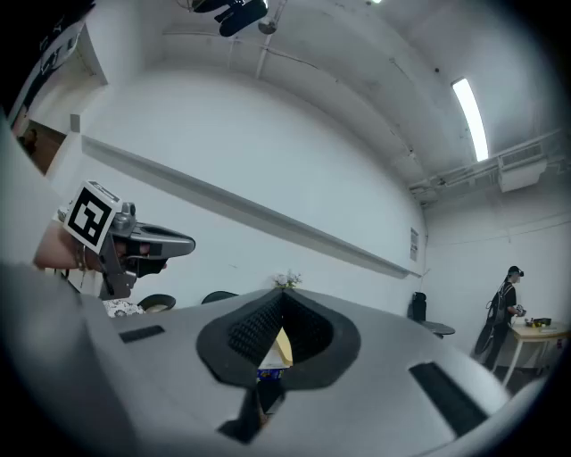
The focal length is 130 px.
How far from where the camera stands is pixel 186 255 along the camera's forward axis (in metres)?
0.87

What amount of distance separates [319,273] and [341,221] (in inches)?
21.55

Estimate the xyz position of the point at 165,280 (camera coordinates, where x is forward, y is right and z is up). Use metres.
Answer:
(0.774, -0.909, -0.419)

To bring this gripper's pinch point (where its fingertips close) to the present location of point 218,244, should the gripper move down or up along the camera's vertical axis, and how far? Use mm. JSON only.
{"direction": "down", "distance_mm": 92}

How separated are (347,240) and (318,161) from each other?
84.3 centimetres

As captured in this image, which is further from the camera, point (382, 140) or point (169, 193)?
point (382, 140)

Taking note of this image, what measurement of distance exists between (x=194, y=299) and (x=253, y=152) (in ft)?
4.15

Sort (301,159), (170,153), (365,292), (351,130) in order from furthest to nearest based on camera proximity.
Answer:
(351,130), (365,292), (301,159), (170,153)

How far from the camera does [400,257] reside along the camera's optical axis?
1616mm

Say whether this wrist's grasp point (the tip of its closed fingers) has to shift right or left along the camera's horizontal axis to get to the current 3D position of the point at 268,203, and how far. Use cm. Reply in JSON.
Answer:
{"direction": "left", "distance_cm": 12.0}

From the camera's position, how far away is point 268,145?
3.564 ft

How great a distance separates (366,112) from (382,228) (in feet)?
5.13

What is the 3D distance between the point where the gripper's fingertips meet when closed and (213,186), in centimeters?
101.9

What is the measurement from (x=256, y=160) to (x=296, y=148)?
0.44m

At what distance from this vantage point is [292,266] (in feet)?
3.83

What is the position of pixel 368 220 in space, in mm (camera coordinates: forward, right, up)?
(1420, 965, 62)

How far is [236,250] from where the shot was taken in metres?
1.02

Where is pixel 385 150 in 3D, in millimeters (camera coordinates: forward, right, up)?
(1694, 1597, 1198)

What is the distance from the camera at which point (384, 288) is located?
1631 mm

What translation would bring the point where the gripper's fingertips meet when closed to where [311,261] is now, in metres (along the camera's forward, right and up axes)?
(1.140, 0.255, -0.296)

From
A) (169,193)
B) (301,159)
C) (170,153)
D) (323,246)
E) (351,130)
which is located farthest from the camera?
(351,130)

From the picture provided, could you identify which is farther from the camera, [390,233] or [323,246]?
[390,233]

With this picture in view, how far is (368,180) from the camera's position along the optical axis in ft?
5.09

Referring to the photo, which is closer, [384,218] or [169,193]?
[169,193]

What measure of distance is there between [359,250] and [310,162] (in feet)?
3.53

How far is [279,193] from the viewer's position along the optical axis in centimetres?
105.1

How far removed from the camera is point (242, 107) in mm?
1052
